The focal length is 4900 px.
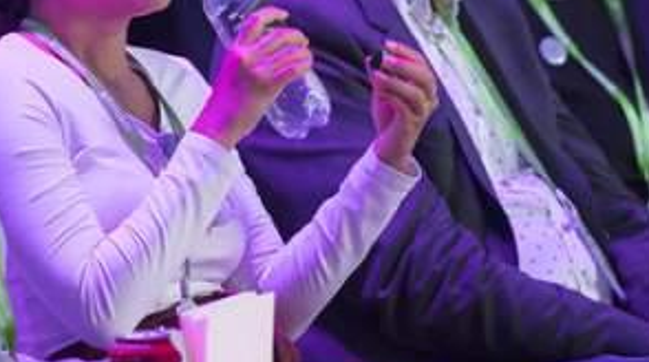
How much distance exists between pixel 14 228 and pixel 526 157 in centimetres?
153

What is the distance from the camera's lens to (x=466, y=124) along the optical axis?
729 centimetres

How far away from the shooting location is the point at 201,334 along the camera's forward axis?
5.53m

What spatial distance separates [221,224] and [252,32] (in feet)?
1.92

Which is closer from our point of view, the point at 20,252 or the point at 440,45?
the point at 20,252

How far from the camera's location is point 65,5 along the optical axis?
21.5ft

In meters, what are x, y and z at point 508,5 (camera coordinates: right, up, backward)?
(0.30, 0.28, -7.87)

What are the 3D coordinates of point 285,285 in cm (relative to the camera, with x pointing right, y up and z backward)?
(-5, -14, -659)

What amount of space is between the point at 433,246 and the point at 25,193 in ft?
3.15

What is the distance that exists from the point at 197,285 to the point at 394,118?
13.6 inches

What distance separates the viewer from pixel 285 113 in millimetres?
7041

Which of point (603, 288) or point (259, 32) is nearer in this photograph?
point (259, 32)

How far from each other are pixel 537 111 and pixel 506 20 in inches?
9.5

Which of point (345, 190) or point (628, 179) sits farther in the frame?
point (628, 179)

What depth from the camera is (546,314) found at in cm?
688

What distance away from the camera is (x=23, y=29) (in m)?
6.56

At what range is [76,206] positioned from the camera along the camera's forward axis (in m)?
6.10

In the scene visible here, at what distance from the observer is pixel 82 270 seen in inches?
237

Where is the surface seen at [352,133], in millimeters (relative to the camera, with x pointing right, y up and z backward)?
(39, 68, -7014)

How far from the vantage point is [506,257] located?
7201 mm

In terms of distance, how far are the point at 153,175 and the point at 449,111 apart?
0.84m
